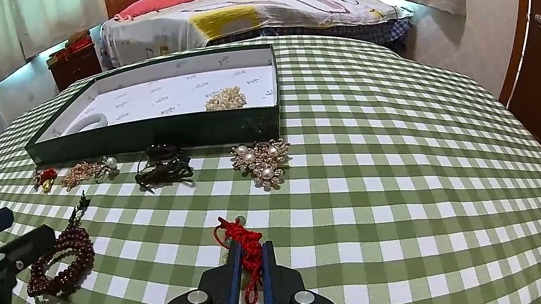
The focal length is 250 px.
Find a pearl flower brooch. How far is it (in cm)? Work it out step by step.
Location: (262, 158)
Edges: (236, 169), (285, 162)
Apparent span = √((285 - 236)² + (169 - 162)²) = 49 px
Real span ≈ 3.8 cm
Distance = focal length · real span / apparent span = 250 · 3.8 / 49 = 19.4 cm
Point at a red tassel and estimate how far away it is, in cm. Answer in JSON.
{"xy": [248, 239], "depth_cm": 13.1}
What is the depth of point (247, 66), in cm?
36.2
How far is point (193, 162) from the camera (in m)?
0.215
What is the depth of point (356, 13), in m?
0.895
